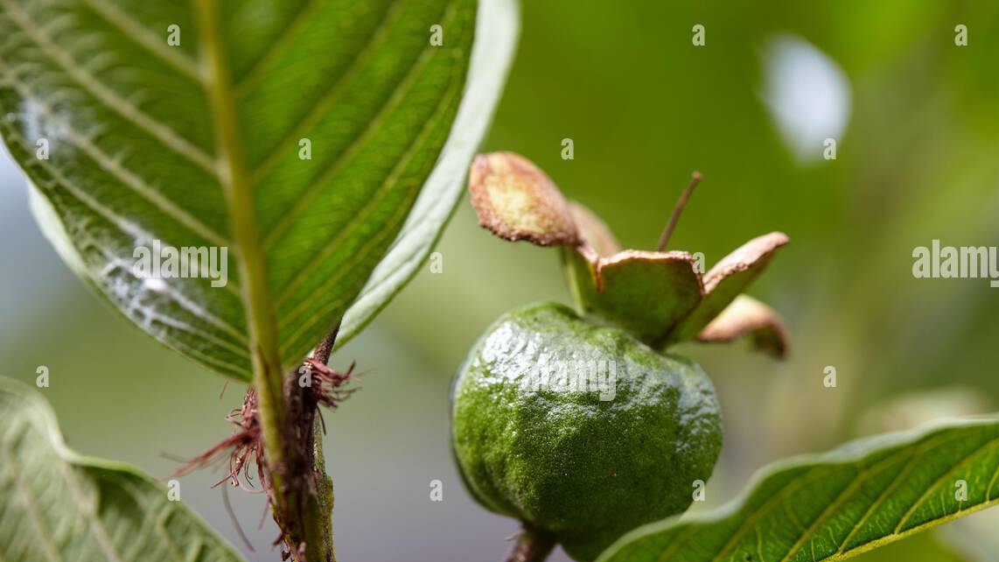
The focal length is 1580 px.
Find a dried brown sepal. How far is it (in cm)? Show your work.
Location: (520, 200)
Endpoints: (471, 164), (576, 243)
Size in the image = √((576 − 471)² + (243 − 164)²) = 131 px
Physical size ≈ 1.3 cm
Distance = focal length × physical size ÷ size in the image = 1580 × 1.3 ÷ 131 = 15.7 cm
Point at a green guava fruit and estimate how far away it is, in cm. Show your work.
Location: (581, 426)
Endpoints: (454, 385), (711, 469)
Size in the image = √((711 − 454)² + (469 − 385)²) = 270 px
Physical size ≈ 2.5 cm
Distance = focal length × physical size ÷ size in the image = 1580 × 2.5 ÷ 270 = 14.6 cm
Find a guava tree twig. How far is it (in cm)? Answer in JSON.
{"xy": [318, 560], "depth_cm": 13.2}
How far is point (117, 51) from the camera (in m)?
0.12
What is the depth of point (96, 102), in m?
0.12
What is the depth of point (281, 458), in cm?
12.9
